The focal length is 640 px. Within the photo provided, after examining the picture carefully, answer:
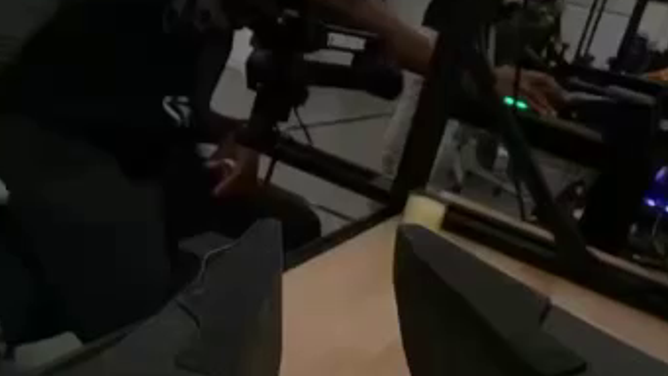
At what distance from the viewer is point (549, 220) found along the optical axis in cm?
76.5

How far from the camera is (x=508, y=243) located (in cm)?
78.4

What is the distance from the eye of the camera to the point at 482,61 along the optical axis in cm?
77.6

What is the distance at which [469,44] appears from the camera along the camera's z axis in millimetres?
765

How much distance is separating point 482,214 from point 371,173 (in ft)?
0.502

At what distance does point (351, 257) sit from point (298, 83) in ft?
1.060

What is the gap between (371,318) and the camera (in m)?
0.548

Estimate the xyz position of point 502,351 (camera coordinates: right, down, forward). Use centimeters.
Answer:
(1.9, 1.9, 7.7)

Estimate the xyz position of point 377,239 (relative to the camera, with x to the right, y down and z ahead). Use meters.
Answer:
(0.046, 0.056, 0.723)

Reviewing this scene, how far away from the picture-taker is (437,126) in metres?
0.800

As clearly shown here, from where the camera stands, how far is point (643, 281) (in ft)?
2.486

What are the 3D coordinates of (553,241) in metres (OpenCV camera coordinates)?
(0.265, 0.064, 0.809)

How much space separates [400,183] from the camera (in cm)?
82.7

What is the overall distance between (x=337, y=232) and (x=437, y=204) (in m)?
0.137

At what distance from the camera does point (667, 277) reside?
78.4 cm
